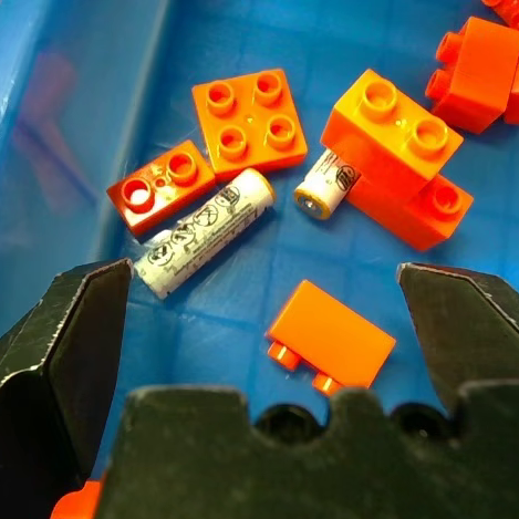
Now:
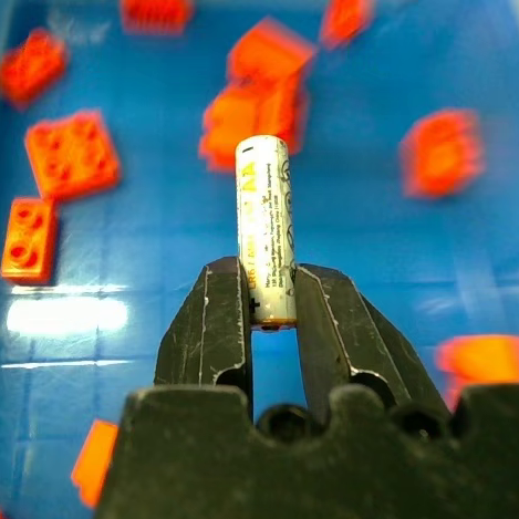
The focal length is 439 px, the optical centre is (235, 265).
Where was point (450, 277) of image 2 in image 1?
out of view
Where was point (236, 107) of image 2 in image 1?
[477, 43]
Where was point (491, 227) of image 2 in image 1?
out of view
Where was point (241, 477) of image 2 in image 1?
on the gripper
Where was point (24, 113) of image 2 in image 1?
[206, 1]
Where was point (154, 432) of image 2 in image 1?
on the gripper
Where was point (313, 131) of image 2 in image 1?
out of view
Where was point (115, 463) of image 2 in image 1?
on the gripper
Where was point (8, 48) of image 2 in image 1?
out of view
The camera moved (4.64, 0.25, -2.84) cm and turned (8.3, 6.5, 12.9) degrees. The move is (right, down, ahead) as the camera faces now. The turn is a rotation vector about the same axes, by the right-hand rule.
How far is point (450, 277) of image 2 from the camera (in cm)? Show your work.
Match in image 1: out of view, so can't triangulate
Depth ≈ 18.1 cm
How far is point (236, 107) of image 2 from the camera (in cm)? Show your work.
Match in image 1: (477, 43)
Lens distortion: small
Corrected for the turn = (477, 43) rotated by (-8.3, -6.5, -12.9) degrees = (361, 89)
Disparity in x = 361 - 236 = 125 px
Pixels from centre = 361 - 235 = 126 px
Depth = (focal length · move right - pixels from centre · move ahead) / disparity = (439 · 4.64 - 126 · (-2.84)) / 125 = (2036.96 - (-357.84)) / 125 = 2394.8 / 125 = 19.2 cm
